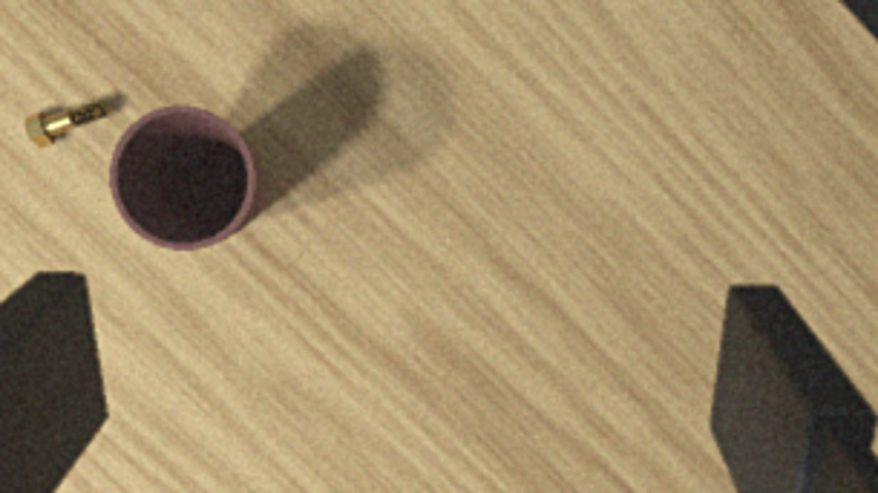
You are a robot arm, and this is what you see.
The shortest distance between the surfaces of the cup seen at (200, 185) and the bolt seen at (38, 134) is 39 mm.
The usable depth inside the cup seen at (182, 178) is 68 mm.
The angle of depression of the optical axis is 89°.
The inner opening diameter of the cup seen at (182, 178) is 46 mm.
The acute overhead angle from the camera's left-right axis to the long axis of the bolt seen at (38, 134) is 19°.
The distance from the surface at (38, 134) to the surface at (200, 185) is 67 mm.
